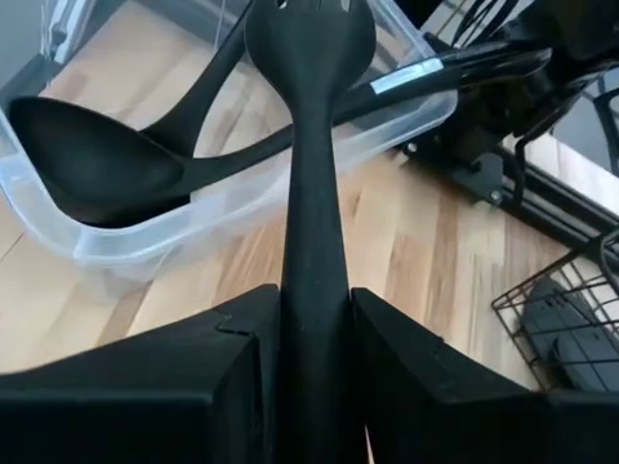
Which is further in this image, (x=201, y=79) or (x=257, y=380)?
(x=201, y=79)

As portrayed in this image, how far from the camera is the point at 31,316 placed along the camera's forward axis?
0.24 m

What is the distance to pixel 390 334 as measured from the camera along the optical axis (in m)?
0.08

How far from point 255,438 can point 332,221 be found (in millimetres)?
62

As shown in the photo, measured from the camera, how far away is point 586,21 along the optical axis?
0.19 meters

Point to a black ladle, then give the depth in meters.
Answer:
[99,163], 0.242 meters

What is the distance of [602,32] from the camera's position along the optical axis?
19.4 centimetres

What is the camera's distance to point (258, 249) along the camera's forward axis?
1.088 feet

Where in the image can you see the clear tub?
(14,193)

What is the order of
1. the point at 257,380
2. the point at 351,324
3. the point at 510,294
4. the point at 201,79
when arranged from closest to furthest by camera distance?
the point at 257,380, the point at 351,324, the point at 201,79, the point at 510,294

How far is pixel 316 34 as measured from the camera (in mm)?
151

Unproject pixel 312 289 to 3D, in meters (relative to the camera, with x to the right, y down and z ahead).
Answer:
(0.001, 0.013, 0.099)

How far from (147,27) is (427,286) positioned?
0.35 m

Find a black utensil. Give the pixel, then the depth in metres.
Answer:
(315,245), 0.106 metres

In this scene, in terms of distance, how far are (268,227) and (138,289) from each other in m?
0.12

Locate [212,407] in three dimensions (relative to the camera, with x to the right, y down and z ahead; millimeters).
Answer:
(-8, 15, 35)

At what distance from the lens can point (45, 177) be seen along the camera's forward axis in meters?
0.22

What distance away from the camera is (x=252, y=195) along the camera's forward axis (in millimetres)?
173

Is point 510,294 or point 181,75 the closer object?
point 181,75

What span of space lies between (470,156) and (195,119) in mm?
291
